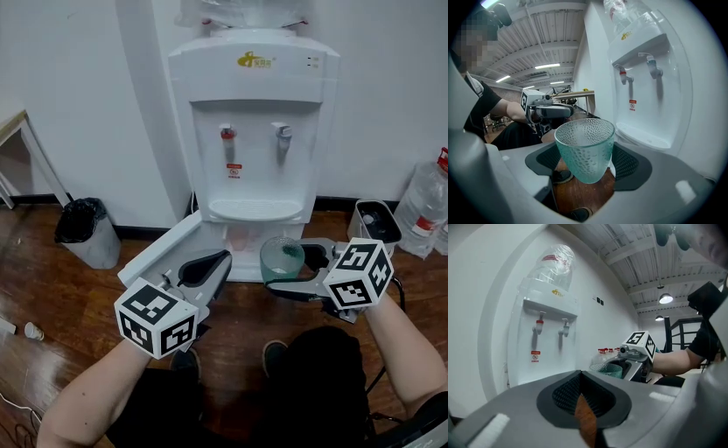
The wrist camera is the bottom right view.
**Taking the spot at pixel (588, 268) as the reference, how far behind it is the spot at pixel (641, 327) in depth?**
About 390.3 cm further away.

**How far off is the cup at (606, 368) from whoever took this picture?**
The depth is 19.5 cm.

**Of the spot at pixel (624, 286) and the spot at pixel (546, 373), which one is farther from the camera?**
It's the spot at pixel (624, 286).

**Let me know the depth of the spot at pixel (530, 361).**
The camera is 23.6 cm from the spot at pixel (530, 361).

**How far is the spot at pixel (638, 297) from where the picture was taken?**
The depth is 360.8 cm.

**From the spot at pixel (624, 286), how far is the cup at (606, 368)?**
That's roughly 386.7 cm.

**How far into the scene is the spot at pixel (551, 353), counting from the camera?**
30.4 cm or so.

